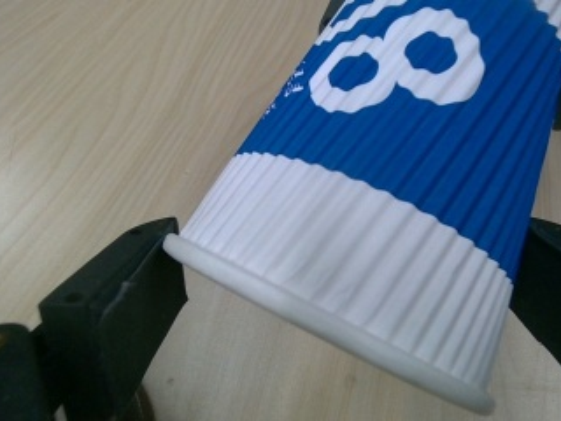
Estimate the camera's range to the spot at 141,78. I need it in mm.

It's roughly 319 mm from the lens.

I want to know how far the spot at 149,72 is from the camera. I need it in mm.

I'd say 323 mm.

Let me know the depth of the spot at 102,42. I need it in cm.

Roughly 35.1 cm from the viewpoint.

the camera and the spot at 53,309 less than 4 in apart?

yep

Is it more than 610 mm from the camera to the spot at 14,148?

nope

